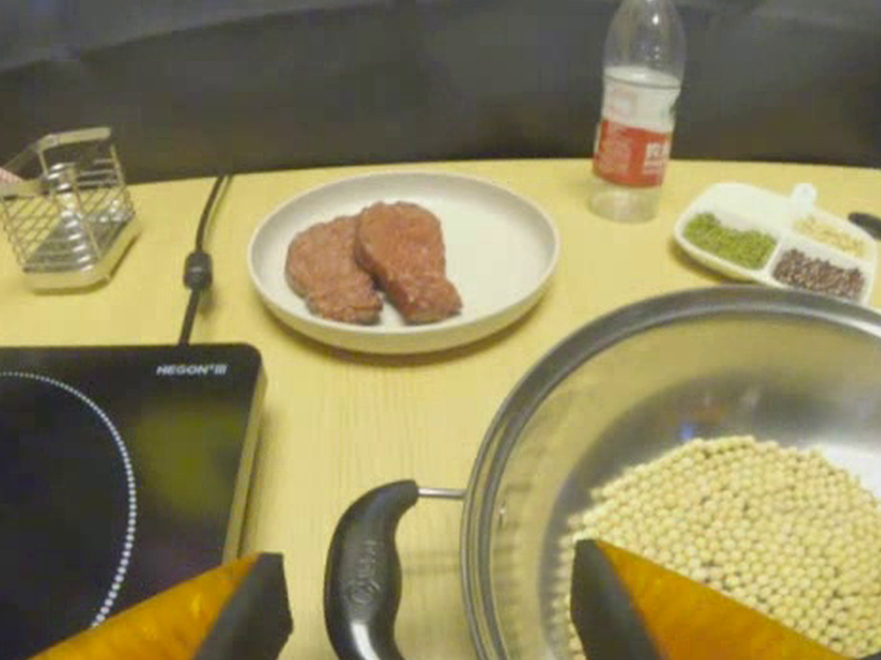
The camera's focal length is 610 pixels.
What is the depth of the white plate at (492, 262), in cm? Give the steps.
Physical size ≈ 20.1 cm
Edge pixels: (248, 263), (557, 263)
Size in pixels = 557 - 248 = 309 px
Depth = focal length × physical size / size in pixels = 610 × 20.1 / 309 = 39.7 cm
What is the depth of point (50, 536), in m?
0.175
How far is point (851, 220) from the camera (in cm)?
44.6
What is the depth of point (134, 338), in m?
0.360
